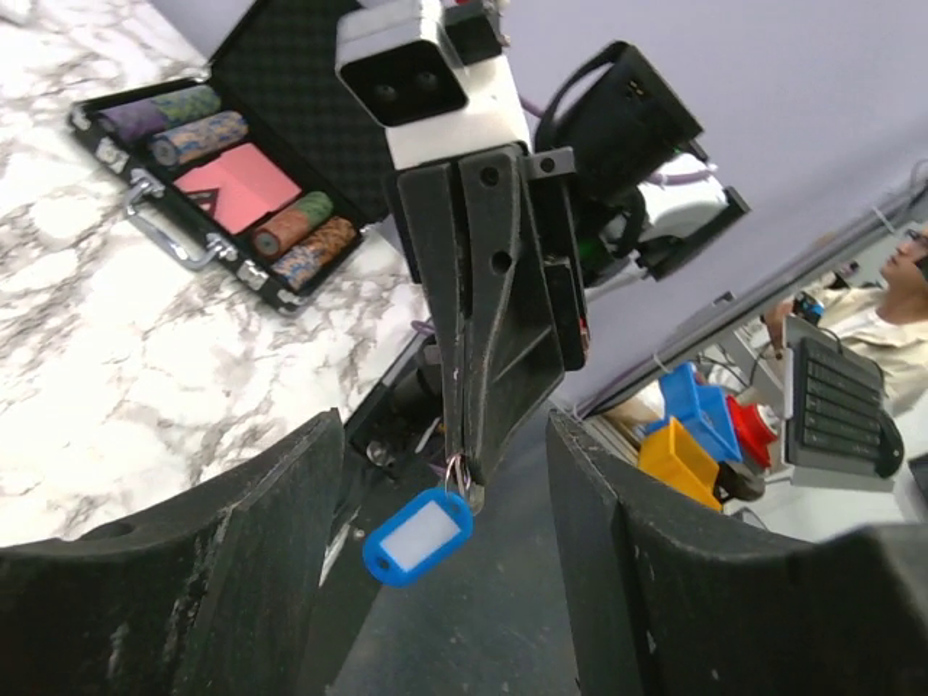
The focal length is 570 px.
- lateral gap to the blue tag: 0.005 metres left.
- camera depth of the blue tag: 0.189 metres.
